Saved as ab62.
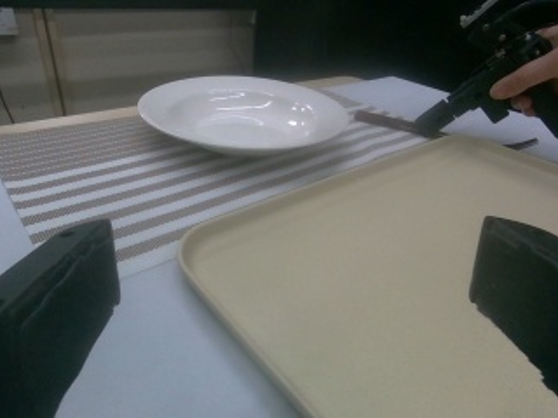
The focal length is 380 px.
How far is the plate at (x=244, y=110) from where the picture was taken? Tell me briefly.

448 mm, roughly.

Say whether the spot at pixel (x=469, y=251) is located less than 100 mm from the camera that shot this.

nope

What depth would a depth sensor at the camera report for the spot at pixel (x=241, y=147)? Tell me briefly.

The spot at pixel (x=241, y=147) sits about 305 mm away.

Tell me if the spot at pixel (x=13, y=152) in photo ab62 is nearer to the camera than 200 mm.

nope

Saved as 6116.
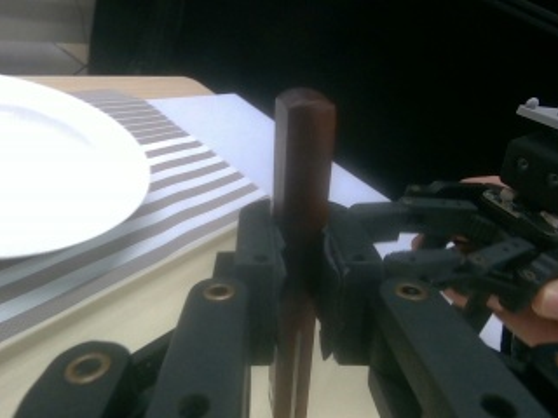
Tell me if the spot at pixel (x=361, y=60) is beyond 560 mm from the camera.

yep

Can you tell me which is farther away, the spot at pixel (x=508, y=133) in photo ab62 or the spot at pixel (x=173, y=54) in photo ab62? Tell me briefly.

The spot at pixel (x=173, y=54) in photo ab62 is further.

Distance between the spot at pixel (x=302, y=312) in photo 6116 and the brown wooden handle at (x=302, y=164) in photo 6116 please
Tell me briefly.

Approximately 36 mm.

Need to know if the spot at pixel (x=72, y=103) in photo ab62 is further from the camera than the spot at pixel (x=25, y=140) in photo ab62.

yep

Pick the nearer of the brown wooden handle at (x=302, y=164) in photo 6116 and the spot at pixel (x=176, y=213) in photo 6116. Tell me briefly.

The brown wooden handle at (x=302, y=164) in photo 6116.

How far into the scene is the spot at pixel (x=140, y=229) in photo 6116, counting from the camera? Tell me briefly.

It's 298 mm away.

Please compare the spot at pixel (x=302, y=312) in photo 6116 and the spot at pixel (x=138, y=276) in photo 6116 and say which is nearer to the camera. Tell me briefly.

The spot at pixel (x=302, y=312) in photo 6116 is closer to the camera.

